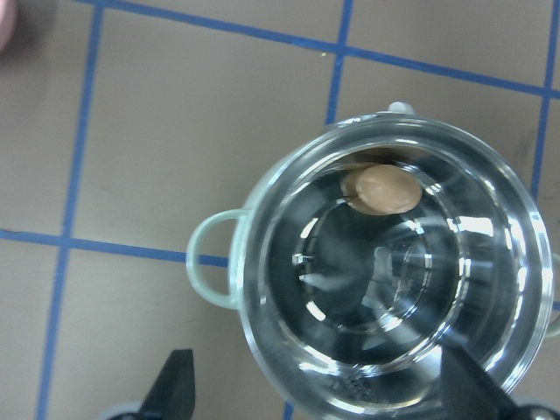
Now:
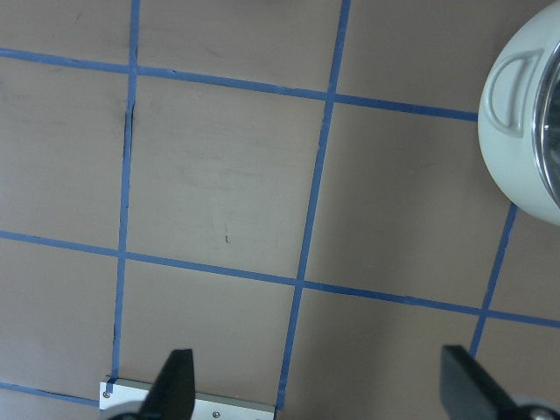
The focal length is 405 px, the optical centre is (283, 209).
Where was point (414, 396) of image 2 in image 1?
out of view
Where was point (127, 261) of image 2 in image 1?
out of view
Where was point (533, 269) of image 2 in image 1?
out of view
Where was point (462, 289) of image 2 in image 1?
out of view
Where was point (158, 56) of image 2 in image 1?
out of view
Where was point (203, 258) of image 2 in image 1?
out of view
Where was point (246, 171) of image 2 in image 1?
out of view
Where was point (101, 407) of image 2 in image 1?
out of view
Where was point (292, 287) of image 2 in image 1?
out of view
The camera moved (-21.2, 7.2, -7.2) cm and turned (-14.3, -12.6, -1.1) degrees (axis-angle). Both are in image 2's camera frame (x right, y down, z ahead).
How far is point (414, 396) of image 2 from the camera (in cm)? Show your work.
In image 1: out of view, so can't triangulate
Estimated depth ~ 55.0 cm
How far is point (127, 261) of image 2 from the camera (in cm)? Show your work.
In image 1: out of view, so can't triangulate
Estimated depth ~ 53.8 cm
